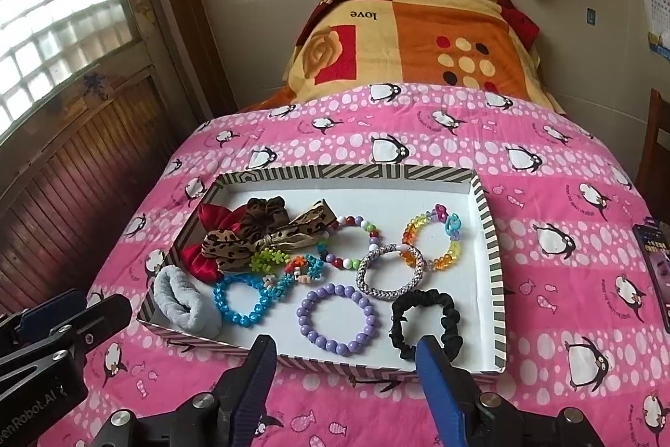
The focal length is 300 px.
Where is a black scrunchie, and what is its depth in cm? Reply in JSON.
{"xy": [414, 297], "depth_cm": 23.6}
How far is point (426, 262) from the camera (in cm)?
26.7
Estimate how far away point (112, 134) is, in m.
0.431
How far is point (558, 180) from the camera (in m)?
0.303
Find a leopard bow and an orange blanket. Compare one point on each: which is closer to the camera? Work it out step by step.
Leopard bow: at (227, 247), depth ~ 26.9 cm
Orange blanket: at (447, 29), depth ~ 42.0 cm
Compare the depths: 26.9 < 42.0
Closer: leopard bow
